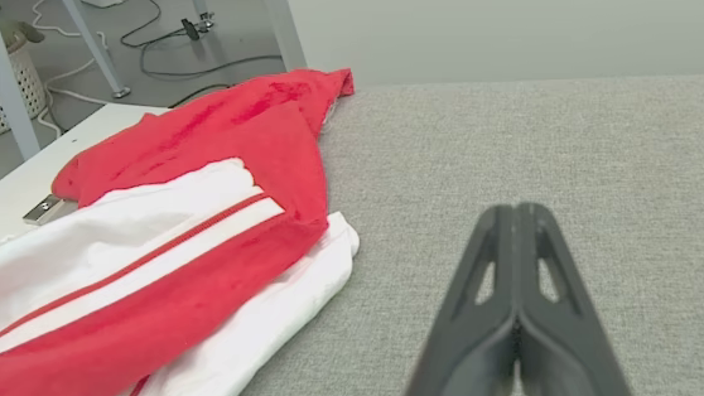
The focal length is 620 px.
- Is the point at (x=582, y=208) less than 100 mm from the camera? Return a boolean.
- False
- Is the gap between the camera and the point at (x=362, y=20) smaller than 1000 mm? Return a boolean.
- True
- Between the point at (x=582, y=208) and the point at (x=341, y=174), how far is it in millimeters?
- 150 mm.
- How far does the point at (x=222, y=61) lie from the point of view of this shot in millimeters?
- 1504 mm.
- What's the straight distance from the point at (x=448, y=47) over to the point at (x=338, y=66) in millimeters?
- 142 mm.
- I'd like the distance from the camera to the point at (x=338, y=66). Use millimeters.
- 767 mm.
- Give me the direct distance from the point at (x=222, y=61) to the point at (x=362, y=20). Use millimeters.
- 850 mm.
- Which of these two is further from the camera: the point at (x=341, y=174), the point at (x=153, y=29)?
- The point at (x=153, y=29).
